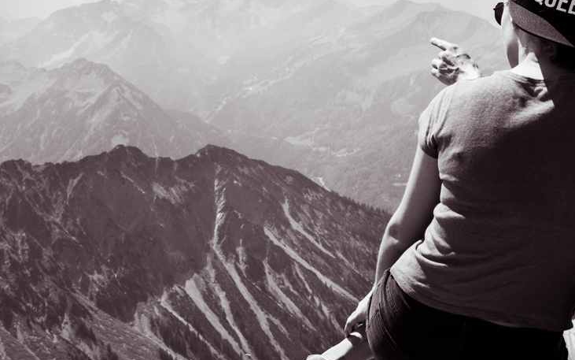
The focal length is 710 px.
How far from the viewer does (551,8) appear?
4.59m

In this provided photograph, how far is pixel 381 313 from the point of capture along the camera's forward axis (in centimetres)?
563

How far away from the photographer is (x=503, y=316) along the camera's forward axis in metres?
4.96

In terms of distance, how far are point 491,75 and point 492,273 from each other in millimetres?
1383

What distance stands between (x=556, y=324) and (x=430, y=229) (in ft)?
3.63

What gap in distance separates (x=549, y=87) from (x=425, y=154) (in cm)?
103

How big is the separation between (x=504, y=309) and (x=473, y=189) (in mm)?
892

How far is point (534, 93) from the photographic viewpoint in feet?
15.2

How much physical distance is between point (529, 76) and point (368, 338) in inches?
100

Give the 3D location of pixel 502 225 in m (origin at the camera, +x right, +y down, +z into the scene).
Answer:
(1.47, 0.31, 4.75)

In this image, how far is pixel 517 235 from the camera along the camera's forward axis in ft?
15.6

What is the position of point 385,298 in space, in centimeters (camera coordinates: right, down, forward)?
(78, 91, 556)

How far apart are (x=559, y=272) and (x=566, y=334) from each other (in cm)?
168

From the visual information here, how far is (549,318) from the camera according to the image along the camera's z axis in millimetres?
4966

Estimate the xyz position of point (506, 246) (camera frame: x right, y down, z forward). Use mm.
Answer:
(1508, 454, 4787)

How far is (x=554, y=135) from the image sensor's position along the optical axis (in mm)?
4525

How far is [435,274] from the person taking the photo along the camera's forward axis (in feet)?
16.6

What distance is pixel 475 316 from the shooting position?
5.04 metres
